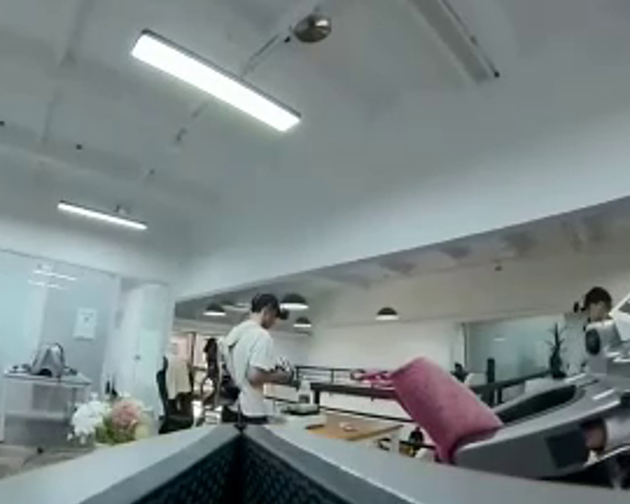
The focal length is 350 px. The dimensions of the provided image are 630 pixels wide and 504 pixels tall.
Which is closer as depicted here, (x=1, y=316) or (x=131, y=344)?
(x=1, y=316)

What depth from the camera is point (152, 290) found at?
517.9 centimetres

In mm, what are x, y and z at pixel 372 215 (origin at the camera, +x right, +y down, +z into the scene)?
(524, -328, 3229)

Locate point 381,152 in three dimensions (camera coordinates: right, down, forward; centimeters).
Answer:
(63.3, -92.0, 325.2)

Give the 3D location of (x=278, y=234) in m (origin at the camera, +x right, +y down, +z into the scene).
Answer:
(-0.417, -0.205, 4.077)

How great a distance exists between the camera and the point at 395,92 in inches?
120.84

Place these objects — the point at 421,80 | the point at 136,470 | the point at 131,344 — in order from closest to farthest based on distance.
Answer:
the point at 136,470 < the point at 421,80 < the point at 131,344

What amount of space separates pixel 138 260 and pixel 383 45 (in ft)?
15.086

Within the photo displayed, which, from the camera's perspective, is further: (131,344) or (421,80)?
(131,344)

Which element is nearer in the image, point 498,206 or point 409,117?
point 498,206

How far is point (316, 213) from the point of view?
12.240 ft

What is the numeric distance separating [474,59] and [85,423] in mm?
3154

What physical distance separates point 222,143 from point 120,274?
9.021 feet

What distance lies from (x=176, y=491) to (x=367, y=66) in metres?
3.213

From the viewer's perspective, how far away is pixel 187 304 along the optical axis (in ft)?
17.639

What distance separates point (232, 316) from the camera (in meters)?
5.432

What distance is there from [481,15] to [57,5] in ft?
10.346

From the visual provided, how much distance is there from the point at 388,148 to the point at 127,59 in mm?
2485

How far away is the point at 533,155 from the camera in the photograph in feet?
7.631

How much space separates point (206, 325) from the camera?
5.403 metres

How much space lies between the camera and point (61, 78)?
8.592 feet

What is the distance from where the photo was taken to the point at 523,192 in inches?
92.23

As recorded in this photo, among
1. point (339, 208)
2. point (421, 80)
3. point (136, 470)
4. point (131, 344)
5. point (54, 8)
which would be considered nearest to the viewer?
point (136, 470)
